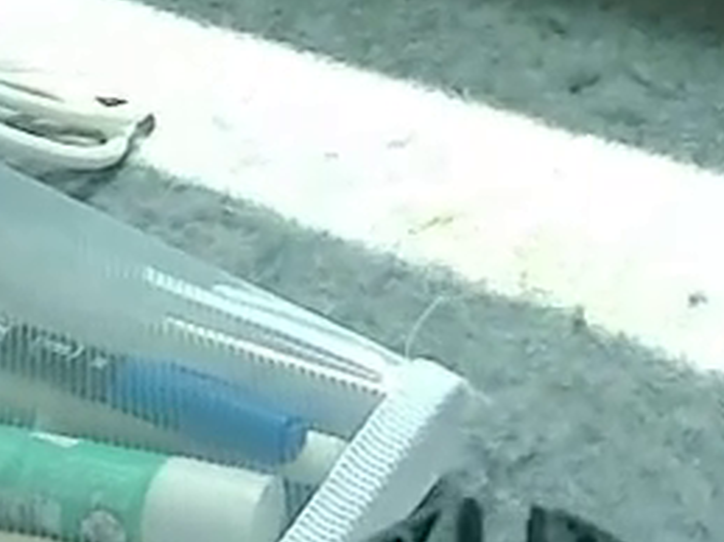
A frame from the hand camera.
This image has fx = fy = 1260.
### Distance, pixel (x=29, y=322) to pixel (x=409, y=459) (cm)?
about 10.8 cm

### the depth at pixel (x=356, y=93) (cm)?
about 37.3 cm

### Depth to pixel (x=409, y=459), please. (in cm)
about 24.7 cm

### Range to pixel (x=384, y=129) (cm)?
about 36.1 cm

